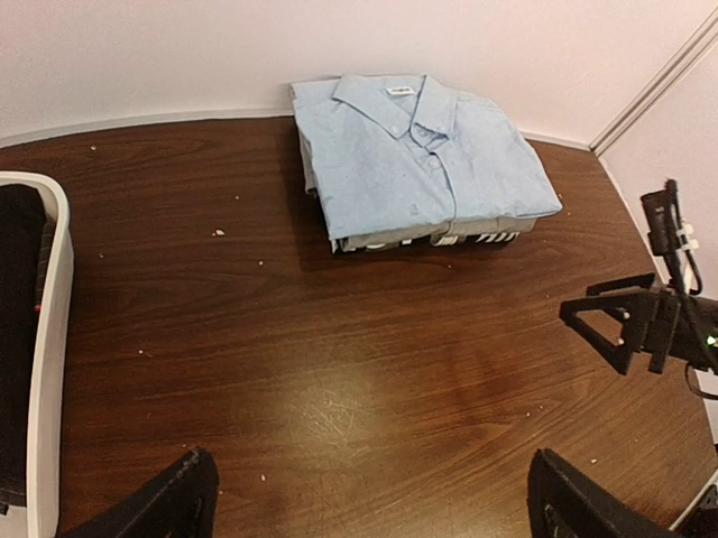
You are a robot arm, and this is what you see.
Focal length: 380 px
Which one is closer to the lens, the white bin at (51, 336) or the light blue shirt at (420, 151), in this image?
white bin
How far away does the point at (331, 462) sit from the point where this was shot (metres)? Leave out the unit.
0.300
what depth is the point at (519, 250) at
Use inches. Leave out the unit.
18.7
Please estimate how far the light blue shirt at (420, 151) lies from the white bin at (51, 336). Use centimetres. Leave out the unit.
37.6
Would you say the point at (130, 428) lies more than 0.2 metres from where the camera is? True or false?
true
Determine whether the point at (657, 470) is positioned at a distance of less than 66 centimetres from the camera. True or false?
true
